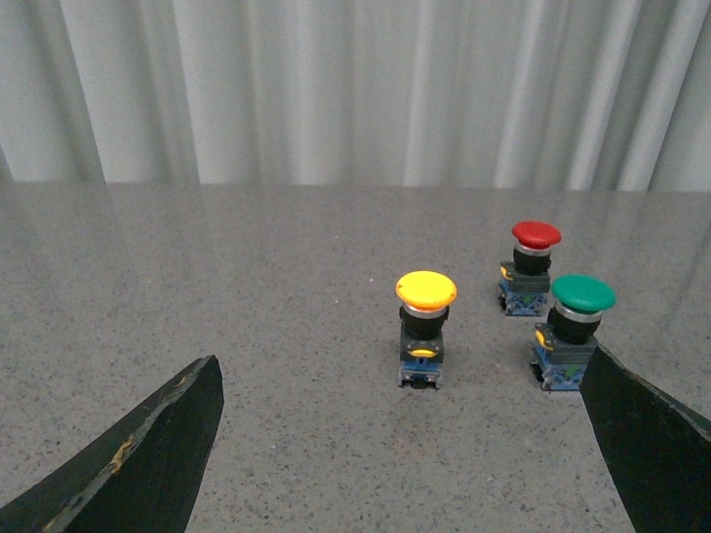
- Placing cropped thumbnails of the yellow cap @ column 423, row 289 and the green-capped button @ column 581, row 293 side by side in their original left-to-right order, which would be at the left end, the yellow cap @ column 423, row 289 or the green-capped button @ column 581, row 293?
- the yellow cap
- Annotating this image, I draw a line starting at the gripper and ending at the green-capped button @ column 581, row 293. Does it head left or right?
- right
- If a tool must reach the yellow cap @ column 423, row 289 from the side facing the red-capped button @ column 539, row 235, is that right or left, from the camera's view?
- right
